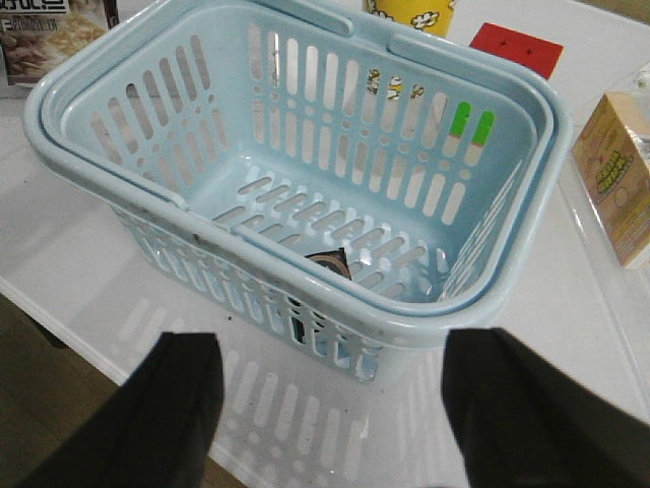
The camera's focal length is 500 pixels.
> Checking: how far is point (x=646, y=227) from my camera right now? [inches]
17 inches
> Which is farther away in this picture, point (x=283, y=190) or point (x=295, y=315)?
Point (x=283, y=190)
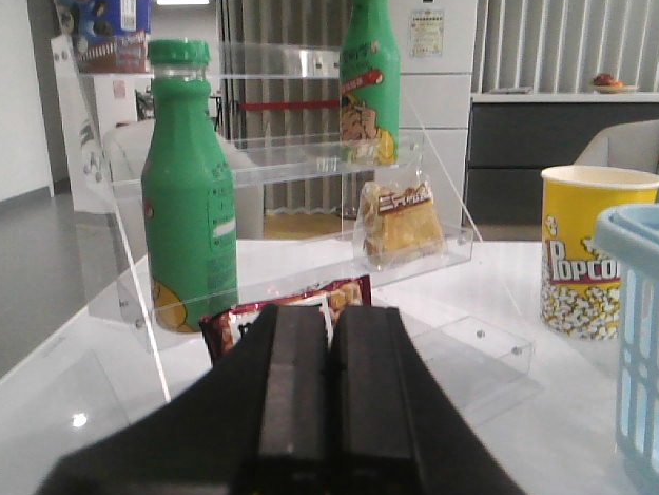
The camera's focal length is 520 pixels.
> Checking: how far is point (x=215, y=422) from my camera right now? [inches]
3 inches
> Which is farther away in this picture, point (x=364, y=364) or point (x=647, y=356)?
Point (x=647, y=356)
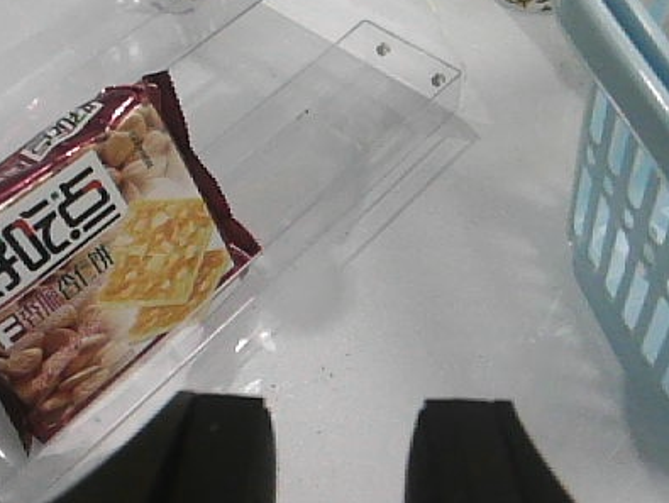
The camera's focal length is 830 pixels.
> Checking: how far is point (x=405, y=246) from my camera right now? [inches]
18 inches
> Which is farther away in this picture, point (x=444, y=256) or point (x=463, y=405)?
Point (x=444, y=256)
